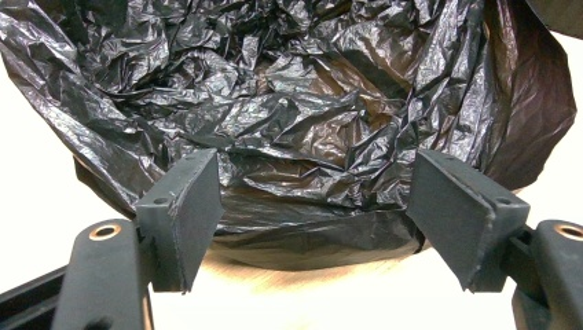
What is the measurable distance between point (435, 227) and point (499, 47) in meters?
0.13

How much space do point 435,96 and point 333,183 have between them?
56 mm

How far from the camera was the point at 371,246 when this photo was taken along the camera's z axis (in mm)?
111

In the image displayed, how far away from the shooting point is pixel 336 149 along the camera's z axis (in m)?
0.13

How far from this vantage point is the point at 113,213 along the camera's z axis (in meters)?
0.14

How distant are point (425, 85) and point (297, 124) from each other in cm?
6.2

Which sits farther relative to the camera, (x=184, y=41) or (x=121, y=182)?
(x=184, y=41)

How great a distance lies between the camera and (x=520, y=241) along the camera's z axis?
6.6cm

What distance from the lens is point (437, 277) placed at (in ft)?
0.39

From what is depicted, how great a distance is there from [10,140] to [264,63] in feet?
0.50

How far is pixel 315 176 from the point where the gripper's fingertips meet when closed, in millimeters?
7

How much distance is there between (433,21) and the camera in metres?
0.15

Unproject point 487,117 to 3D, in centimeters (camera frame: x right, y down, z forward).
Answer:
(8.5, -2.1, 12.9)

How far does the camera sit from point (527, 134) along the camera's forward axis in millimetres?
135

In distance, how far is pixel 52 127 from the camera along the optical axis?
0.12 m

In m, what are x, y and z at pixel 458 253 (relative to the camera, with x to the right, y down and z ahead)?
(0.043, 0.023, 0.077)

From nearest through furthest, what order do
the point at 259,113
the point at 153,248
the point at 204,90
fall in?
the point at 153,248 → the point at 259,113 → the point at 204,90

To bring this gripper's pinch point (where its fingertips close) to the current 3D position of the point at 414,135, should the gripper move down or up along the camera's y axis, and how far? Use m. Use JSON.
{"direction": "up", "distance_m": 0.020}

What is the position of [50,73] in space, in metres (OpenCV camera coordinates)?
(-0.100, -0.038, 0.123)

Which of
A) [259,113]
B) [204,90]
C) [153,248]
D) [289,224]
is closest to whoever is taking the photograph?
[153,248]

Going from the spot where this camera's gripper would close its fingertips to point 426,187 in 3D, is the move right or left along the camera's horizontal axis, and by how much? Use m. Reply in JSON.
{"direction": "right", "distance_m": 0.032}

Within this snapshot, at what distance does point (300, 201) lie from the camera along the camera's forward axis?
12.0cm

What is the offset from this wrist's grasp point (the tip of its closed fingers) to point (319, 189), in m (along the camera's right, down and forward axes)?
(0.002, 0.002, 0.006)

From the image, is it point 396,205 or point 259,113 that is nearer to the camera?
point 396,205

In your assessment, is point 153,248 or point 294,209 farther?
point 294,209

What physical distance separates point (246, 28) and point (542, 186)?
17.3 cm

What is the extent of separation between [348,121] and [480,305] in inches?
3.54
